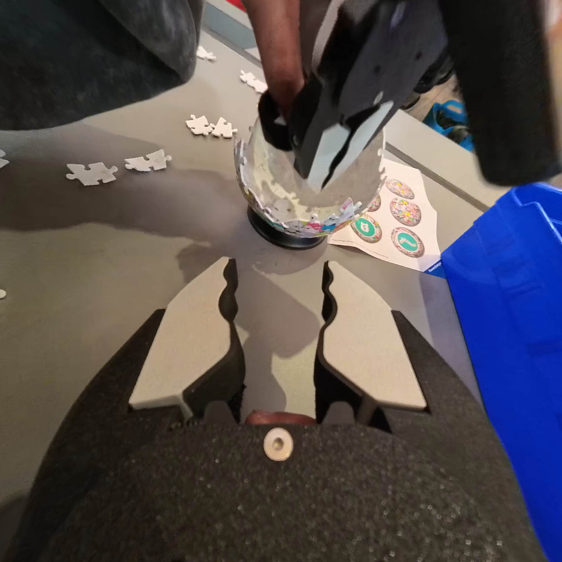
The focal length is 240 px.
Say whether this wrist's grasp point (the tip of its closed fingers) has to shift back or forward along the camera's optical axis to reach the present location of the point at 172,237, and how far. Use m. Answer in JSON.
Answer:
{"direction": "forward", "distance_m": 0.069}

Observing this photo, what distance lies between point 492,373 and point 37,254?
0.377m

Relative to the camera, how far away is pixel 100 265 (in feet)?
0.605

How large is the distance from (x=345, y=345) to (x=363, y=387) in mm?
15

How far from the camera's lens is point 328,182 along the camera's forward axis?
196 mm

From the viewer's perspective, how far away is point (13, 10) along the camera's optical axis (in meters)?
0.109

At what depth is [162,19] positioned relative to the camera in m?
0.122

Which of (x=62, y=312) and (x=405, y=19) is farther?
(x=62, y=312)

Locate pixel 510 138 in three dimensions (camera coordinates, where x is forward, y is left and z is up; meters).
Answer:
(0.080, -0.078, 0.048)

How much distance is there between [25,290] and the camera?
16.3 cm

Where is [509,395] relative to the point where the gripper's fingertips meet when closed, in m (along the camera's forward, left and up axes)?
(0.042, -0.180, -0.100)

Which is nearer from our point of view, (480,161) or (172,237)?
(480,161)

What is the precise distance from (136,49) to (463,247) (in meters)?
0.320

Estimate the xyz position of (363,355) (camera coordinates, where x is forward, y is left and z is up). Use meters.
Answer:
(0.073, -0.025, -0.023)

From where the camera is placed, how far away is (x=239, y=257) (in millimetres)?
219

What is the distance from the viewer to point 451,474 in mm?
49

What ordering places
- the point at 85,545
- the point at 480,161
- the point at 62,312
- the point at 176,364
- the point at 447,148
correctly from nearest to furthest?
1. the point at 85,545
2. the point at 176,364
3. the point at 480,161
4. the point at 62,312
5. the point at 447,148

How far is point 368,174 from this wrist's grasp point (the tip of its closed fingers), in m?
0.130

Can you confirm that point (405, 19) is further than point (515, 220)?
No

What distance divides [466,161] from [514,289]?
36.8cm

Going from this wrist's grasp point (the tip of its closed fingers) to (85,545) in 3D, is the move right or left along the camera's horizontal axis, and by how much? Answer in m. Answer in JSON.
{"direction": "left", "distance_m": 0.030}

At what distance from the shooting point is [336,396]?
71 mm

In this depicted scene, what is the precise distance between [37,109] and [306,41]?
16.7 centimetres

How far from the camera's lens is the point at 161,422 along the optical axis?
5.6 centimetres

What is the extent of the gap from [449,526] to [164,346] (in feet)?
0.253

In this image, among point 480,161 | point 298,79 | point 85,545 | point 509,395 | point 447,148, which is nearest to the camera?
point 85,545

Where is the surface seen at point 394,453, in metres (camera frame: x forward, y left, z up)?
(0.048, -0.023, -0.035)
